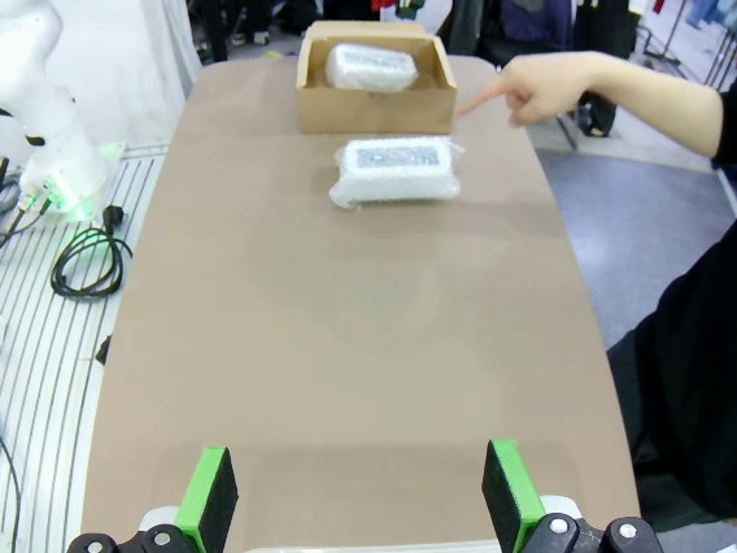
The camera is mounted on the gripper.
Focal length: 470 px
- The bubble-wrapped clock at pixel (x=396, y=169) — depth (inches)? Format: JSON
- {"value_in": 23.2}
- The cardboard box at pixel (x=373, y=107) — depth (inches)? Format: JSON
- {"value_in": 26.3}
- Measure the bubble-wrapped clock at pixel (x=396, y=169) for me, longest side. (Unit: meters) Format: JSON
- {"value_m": 0.151}
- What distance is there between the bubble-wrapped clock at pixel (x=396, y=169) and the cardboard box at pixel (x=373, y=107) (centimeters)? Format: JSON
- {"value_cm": 15.4}
